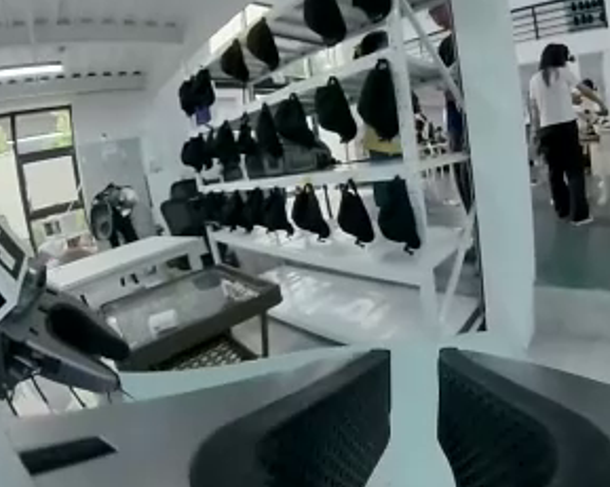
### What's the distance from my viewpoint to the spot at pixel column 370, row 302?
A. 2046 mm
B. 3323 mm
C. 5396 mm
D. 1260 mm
A

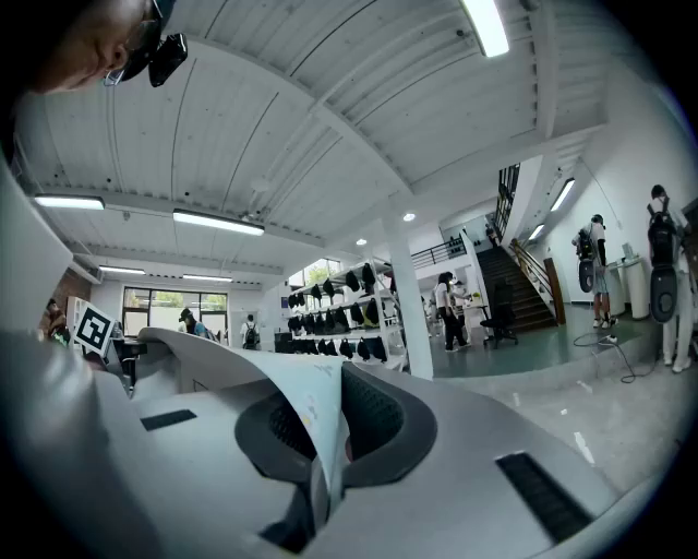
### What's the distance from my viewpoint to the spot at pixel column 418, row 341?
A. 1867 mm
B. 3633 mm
A

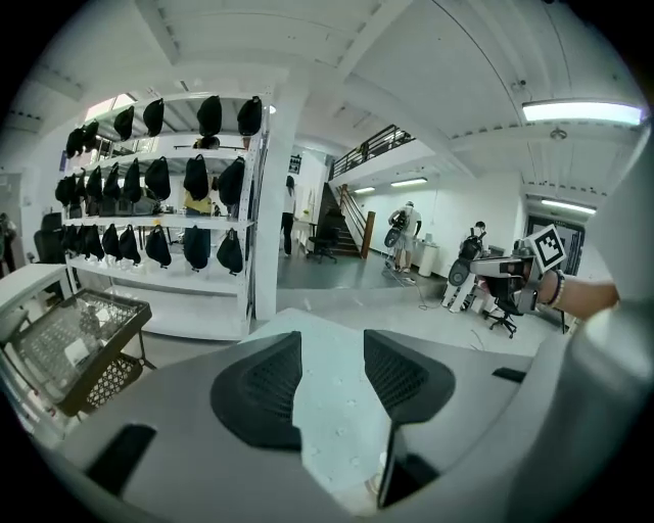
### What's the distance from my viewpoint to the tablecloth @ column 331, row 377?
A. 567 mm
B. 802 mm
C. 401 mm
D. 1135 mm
C

